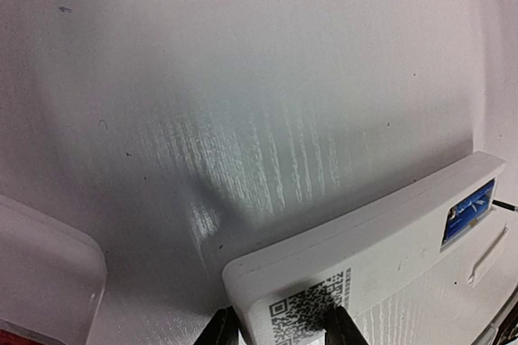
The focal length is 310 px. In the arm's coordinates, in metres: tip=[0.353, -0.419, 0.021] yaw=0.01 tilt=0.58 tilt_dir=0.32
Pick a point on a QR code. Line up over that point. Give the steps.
QR code: at (298, 314)
Going straight down, the gripper lands at: (279, 323)
Error right in the picture: about 0.001 m
Error up in the picture: about 0.011 m
Picture right, in the arm's axes = (cos(yaw), sin(yaw)) = (cos(0.01), sin(0.01)) = (1.000, 0.010)
Picture up, in the arm's axes = (-sin(yaw), cos(yaw)) = (-0.010, 1.000)
Move = error right * picture right + error up * picture up = 0.001 * (1.000, 0.010) + 0.011 * (-0.010, 1.000) = (0.001, 0.011) m
Target = tip + move = (0.353, -0.419) + (0.001, 0.011) = (0.354, -0.408) m
Length of the move = sqrt(0.001^2 + 0.011^2) = 0.011 m
Lined up before moving (within 0.02 m)? 0.011 < 0.02, so yes
